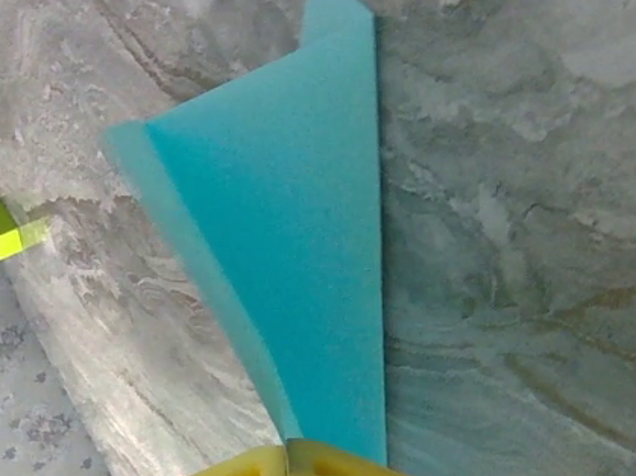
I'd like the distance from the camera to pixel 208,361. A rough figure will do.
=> Approximately 9 inches
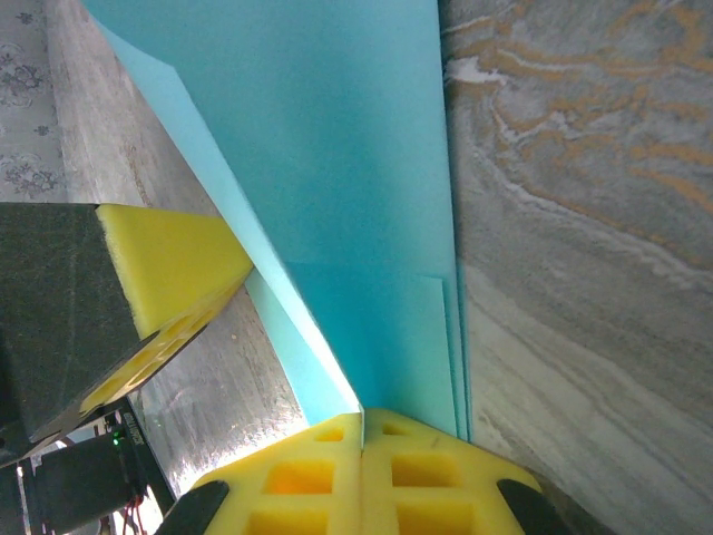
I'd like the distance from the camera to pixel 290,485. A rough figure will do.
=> Approximately 3 inches
